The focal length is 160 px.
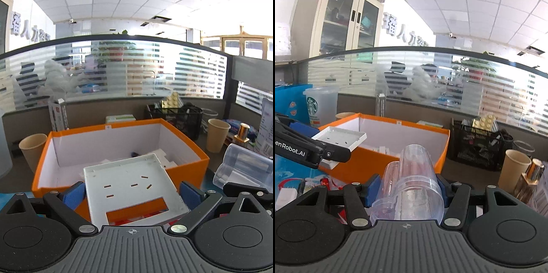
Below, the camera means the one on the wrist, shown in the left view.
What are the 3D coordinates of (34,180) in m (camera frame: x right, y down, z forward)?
(-0.147, 0.062, 0.186)

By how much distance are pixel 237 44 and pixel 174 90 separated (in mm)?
4516

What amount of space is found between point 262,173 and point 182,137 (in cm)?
20.3

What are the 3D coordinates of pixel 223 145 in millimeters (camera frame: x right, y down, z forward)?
(314, 29, 502)

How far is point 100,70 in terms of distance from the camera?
0.46 meters

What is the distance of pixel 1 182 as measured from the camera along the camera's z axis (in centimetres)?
29.4

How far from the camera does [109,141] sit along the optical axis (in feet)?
1.27

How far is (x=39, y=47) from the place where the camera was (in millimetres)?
369

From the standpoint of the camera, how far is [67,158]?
1.215 ft

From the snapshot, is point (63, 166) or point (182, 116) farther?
point (182, 116)

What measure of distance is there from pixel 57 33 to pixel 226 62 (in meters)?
4.97

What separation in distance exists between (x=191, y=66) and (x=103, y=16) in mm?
4642

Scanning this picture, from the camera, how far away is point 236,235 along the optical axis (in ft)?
0.15

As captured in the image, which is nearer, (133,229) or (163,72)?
(133,229)

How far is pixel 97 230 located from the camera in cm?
5.8

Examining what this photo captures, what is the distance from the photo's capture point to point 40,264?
0.03 m

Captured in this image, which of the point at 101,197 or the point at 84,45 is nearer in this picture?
the point at 101,197

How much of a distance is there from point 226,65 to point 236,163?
0.60m

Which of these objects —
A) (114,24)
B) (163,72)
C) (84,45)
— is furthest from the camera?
(114,24)

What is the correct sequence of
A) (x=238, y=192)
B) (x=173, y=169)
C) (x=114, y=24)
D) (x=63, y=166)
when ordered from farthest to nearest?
1. (x=114, y=24)
2. (x=63, y=166)
3. (x=173, y=169)
4. (x=238, y=192)

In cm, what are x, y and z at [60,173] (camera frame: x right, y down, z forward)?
(-18.8, 9.1, 35.0)

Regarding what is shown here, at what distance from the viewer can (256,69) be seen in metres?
0.44

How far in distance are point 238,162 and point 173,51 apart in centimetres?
47.1
